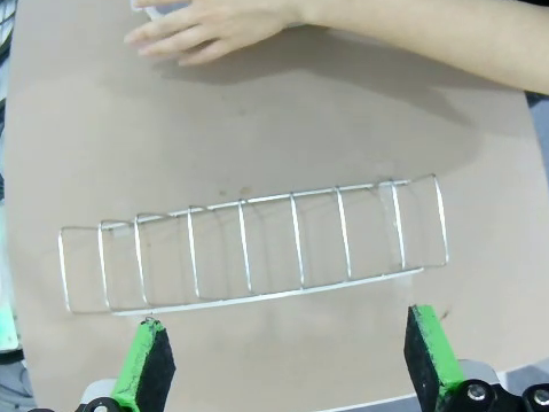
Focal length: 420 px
Camera distance of the spot at (338, 318), in centimetres? Answer in JSON.
Answer: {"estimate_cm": 37.7}
What is the distance between the camera and the spot at (154, 33), in centimetres? Answer in JSON.
Answer: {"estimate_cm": 35.0}
Determine whether the spot at (320, 138) is positioned at a distance of less than 20cm from the camera. Answer in JSON.
Answer: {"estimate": false}
What's the camera's distance to the spot at (329, 123), in centimetres? Answer in JSON.
Answer: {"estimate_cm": 40.2}
